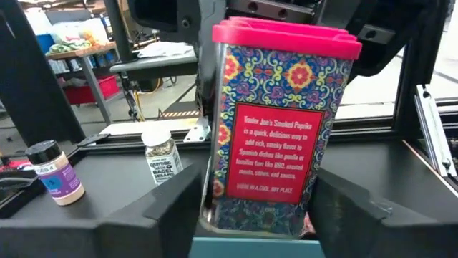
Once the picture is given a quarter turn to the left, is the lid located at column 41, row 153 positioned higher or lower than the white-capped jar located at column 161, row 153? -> lower
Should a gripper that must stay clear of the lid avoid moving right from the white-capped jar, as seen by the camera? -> no
